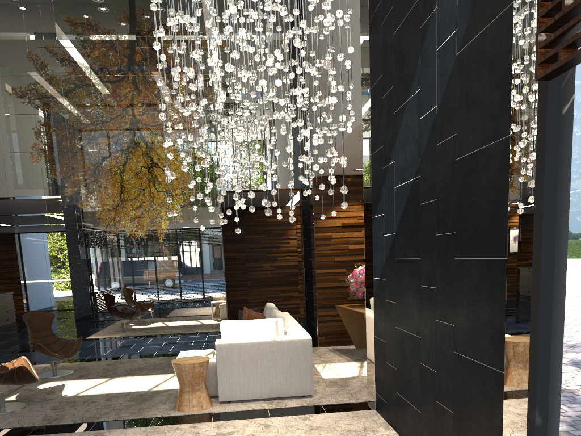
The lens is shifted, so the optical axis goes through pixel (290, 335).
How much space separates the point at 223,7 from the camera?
305 inches

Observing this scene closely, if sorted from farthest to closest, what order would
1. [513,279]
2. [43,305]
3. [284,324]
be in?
[43,305]
[284,324]
[513,279]

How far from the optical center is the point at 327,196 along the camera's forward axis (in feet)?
26.0

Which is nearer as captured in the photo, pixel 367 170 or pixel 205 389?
pixel 367 170

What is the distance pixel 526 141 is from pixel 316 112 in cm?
561

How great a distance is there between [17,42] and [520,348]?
8.71m

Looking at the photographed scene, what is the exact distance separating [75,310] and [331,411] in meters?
6.23

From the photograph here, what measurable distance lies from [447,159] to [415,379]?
157 cm

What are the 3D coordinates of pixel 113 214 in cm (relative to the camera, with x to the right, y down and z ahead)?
(-290, -198, 804)

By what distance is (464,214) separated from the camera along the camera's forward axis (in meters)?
2.73

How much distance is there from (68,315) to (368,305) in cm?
1356

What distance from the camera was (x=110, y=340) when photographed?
30.3 feet

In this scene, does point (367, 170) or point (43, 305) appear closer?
point (367, 170)

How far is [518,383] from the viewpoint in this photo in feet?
7.50

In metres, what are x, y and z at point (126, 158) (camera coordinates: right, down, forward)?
(-2.65, -2.87, 7.93)

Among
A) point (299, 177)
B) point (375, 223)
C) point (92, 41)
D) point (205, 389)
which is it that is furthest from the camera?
point (92, 41)

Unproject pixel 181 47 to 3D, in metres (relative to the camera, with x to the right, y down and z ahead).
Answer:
(-0.72, -1.90, 3.24)

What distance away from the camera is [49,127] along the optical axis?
773 cm

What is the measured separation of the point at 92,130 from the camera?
781cm

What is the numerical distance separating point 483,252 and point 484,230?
0.11 m

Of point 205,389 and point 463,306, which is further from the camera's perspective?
point 205,389

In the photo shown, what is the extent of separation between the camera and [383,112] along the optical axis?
159 inches

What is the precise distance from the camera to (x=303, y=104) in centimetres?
357
